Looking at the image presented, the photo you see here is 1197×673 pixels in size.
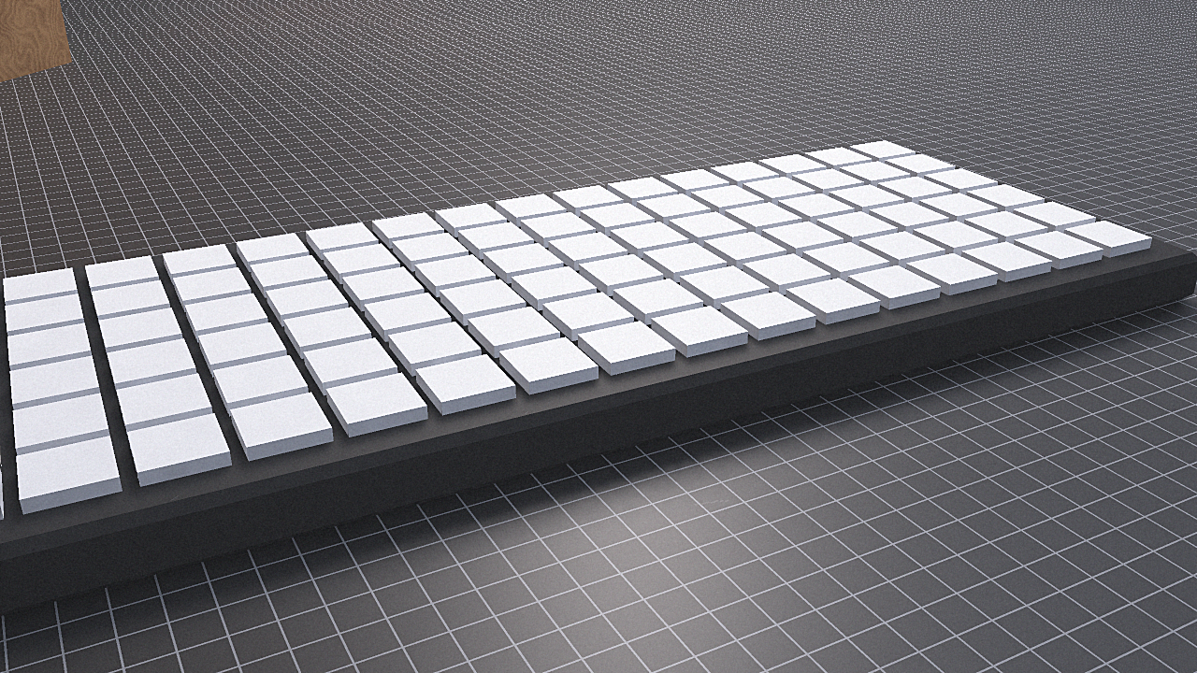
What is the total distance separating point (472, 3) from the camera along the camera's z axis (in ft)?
2.555

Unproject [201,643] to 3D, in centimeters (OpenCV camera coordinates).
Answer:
(-6.5, 5.0, 18.3)

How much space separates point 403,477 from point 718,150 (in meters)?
0.267

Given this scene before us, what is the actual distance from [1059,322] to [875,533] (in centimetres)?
10.9

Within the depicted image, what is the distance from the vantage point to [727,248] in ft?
0.980

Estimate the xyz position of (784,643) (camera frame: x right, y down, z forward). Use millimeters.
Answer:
(30, 50, 183)

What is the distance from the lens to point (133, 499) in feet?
0.642

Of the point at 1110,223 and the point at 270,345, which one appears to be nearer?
the point at 270,345

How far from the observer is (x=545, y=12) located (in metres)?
0.743

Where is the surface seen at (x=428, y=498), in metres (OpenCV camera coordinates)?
(-0.033, 0.032, 0.218)

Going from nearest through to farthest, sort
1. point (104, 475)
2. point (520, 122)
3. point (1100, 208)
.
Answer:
point (104, 475) → point (1100, 208) → point (520, 122)

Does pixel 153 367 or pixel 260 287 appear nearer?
pixel 153 367

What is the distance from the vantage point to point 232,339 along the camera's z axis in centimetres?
24.7

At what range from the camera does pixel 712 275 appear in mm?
282

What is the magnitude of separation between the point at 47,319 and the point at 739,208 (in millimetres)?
186

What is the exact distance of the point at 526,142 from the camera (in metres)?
0.455

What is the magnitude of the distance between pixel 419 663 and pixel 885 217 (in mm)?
201

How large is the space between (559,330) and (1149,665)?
0.137 metres

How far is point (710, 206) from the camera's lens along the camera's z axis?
0.334 meters

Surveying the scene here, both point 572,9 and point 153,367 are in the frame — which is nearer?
point 153,367

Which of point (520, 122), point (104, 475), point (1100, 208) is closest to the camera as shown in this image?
point (104, 475)

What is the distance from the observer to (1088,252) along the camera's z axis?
0.971 feet

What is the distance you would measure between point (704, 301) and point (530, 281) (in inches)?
1.71
